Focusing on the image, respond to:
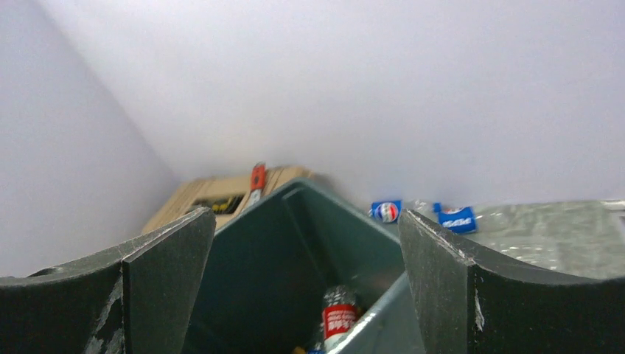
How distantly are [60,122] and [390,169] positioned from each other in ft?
2.677

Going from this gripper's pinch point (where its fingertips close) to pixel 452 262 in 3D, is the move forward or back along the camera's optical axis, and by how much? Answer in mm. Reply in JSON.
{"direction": "back", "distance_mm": 60}

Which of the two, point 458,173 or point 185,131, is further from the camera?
point 185,131

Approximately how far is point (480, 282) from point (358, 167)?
2.459 ft

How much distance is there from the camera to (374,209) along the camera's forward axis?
0.821 metres

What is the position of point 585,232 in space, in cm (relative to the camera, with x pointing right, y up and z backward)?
(53.5, -11.4, -63.3)

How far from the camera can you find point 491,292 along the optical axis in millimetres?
69

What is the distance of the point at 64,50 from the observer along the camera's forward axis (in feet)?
2.622

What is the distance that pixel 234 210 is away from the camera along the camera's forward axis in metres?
0.744

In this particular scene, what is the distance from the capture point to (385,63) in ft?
2.089

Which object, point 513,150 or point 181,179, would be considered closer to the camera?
point 513,150

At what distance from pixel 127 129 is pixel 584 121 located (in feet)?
3.639

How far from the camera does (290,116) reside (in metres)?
0.782

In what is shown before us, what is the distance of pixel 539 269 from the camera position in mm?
81

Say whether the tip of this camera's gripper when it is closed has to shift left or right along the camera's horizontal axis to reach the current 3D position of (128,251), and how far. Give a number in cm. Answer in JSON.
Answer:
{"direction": "left", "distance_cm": 4.9}

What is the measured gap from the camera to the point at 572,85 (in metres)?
0.562

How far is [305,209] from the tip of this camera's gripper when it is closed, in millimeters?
380

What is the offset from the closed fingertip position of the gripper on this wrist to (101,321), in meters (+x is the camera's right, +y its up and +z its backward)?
(-0.044, -0.015, 0.076)

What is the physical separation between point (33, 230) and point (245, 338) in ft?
1.824

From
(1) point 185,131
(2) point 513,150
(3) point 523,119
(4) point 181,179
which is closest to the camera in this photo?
(3) point 523,119

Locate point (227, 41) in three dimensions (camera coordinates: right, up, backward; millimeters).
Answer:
(-201, 296, -705)

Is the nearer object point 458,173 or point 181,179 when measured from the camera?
point 458,173

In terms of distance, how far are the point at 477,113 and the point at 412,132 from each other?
0.443 feet

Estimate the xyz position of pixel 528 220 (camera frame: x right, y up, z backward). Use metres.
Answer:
(0.464, -0.098, -0.699)

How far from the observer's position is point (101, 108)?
0.864 meters

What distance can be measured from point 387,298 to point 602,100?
1.881 feet

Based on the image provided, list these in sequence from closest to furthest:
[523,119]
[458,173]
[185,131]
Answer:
[523,119], [458,173], [185,131]
